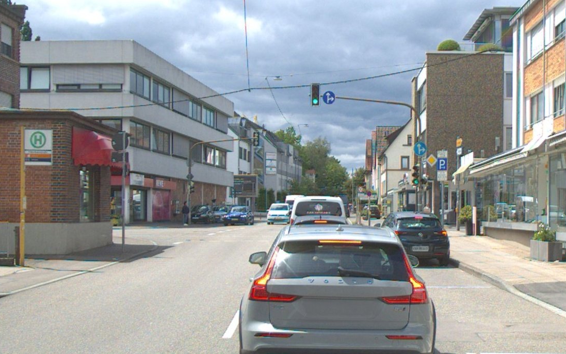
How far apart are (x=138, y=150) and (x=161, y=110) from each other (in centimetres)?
628

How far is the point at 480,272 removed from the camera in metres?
20.0

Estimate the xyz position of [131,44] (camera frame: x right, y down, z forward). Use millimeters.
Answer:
(-10558, -8834, 59933)

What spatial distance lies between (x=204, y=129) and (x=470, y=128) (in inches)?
1261

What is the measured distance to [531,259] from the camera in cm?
2269

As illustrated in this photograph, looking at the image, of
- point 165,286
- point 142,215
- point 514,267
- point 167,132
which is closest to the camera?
point 165,286

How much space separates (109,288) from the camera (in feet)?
57.7

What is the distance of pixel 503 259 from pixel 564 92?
1144 cm

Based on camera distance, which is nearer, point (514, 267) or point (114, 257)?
point (514, 267)

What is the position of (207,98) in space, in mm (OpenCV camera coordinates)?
(-7161, -7019, 80271)

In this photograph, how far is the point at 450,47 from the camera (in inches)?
2178

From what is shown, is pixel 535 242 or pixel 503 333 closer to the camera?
pixel 503 333

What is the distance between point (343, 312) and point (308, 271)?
0.54m

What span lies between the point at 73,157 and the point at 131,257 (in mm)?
3579

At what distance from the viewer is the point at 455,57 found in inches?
2147

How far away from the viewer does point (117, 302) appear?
1507 centimetres

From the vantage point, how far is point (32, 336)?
36.8 feet

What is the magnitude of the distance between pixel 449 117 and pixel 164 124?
2357 cm

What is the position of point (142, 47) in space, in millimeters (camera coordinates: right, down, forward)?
(-10056, -8857, 61600)

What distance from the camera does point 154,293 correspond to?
54.1 ft

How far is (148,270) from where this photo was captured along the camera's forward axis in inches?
878

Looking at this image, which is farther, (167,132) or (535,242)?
(167,132)

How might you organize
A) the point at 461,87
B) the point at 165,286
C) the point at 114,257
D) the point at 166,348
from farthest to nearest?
the point at 461,87
the point at 114,257
the point at 165,286
the point at 166,348
